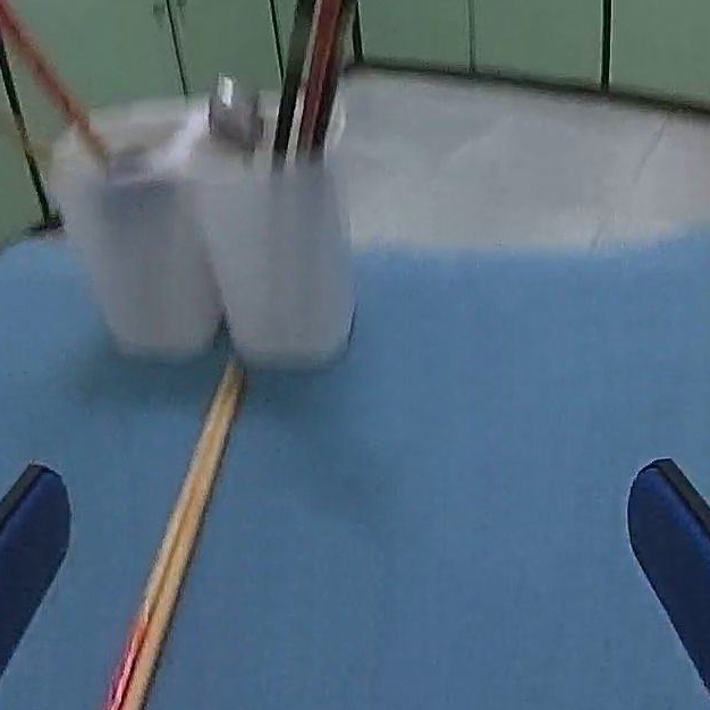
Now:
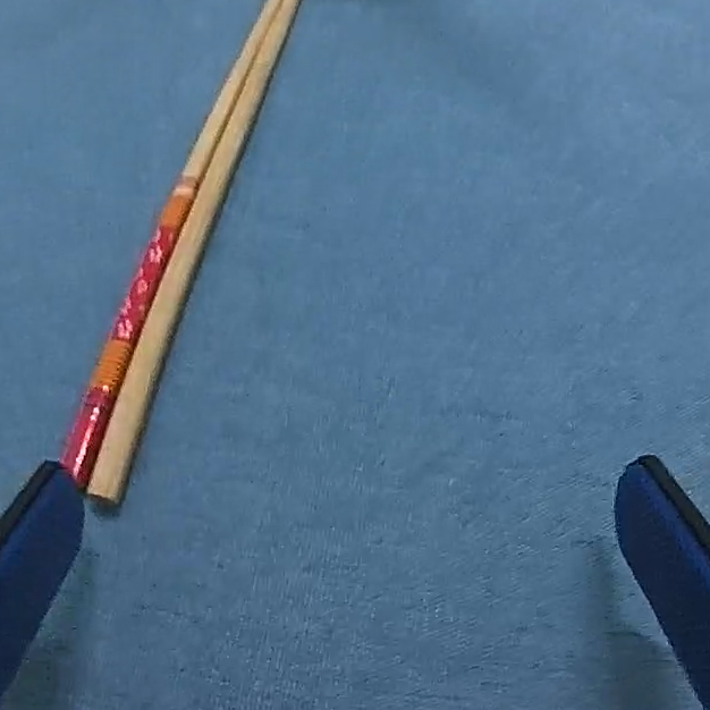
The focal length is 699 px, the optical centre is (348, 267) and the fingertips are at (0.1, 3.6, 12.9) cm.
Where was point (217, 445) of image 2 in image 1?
out of view
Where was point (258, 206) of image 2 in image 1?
[193, 627]
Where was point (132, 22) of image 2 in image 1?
[102, 442]
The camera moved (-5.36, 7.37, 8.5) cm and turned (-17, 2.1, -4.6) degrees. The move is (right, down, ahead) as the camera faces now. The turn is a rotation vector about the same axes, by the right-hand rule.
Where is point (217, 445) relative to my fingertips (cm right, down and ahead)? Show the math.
Same point in image 1: out of view, so can't triangulate
Estimated depth ≈ 13.6 cm
Right of the camera ≈ -2.7 cm
Down from the camera ≈ 3.6 cm
Offset = (right, down, depth) - fingertips = (-2.7, 3.6, 13.6) - (0.1, 3.6, 12.9) = (-2.8, 0.0, 0.7) cm
Between the fingers? maybe
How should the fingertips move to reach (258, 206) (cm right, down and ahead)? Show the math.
Same point in image 1: (193, 627)
Lens distortion: too large to triangulate
Estimated depth ≈ 18.0 cm
Right of the camera = (x - centre x) · depth / focal length = (258 - 348) · 18.0 / 699 = -2.3 cm
Down from the camera = (y - centre y) · depth / focal length = (206 - 267) · 18.0 / 699 = -1.6 cm
Offset = (right, down, depth) - fingertips = (-2.3, -1.6, 18.0) - (0.1, 3.6, 12.9) = (-2.4, -5.2, 5.1) cm
Between the fingers? no
